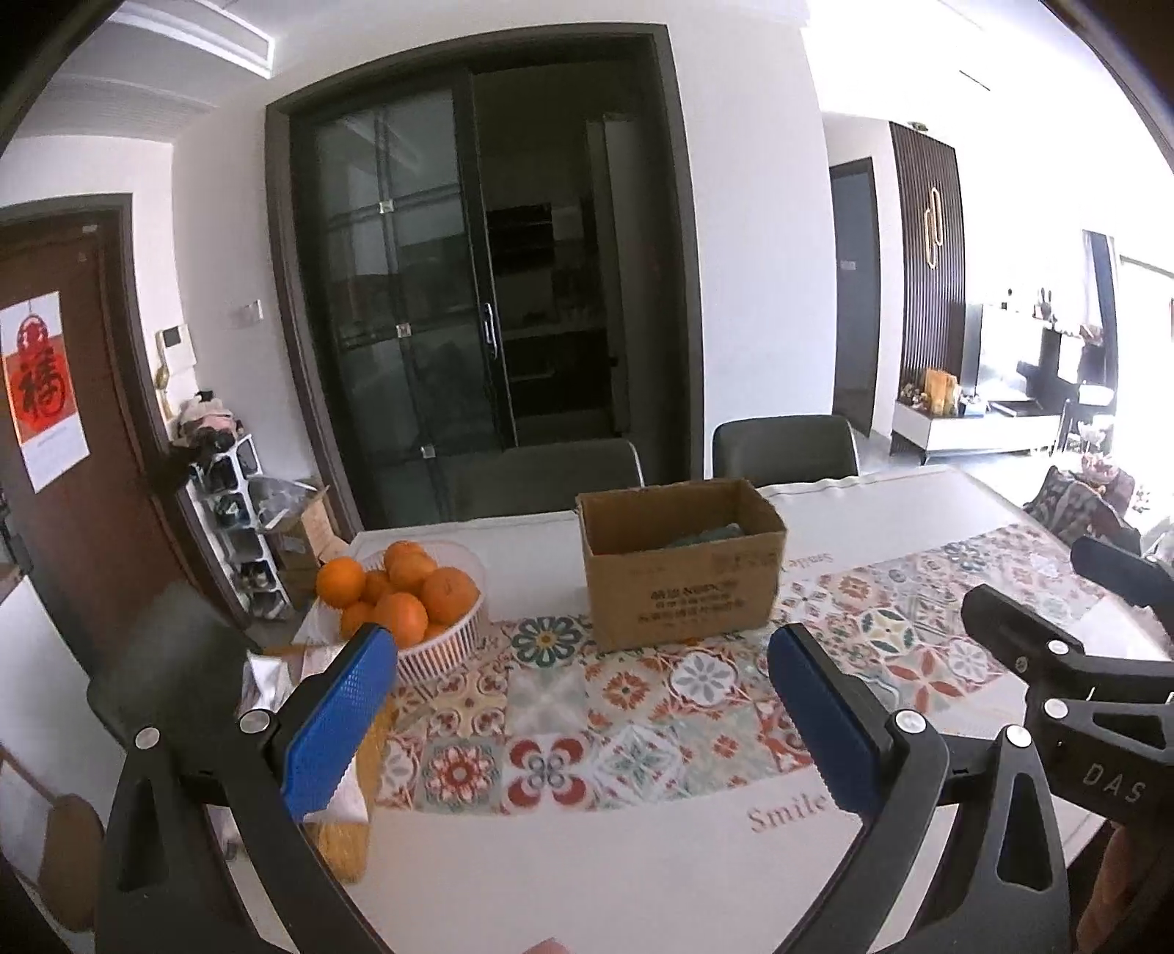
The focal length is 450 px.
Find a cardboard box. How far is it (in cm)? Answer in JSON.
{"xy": [650, 594], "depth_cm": 50.2}
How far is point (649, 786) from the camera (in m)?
0.38
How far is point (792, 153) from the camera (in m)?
1.19
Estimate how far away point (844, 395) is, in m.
3.32
